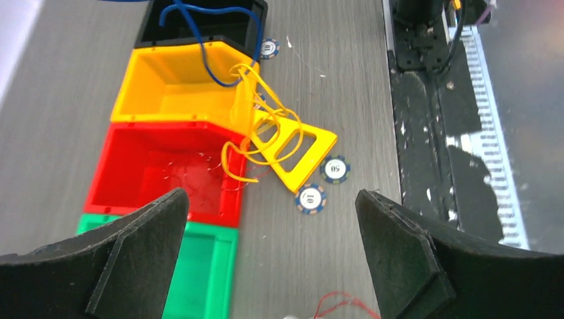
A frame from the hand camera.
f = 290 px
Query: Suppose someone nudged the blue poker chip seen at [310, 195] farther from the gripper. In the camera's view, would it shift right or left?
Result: right
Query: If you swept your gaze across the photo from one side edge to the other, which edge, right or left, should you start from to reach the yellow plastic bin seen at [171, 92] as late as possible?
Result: right
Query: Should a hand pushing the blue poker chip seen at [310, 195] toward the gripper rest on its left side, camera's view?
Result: no
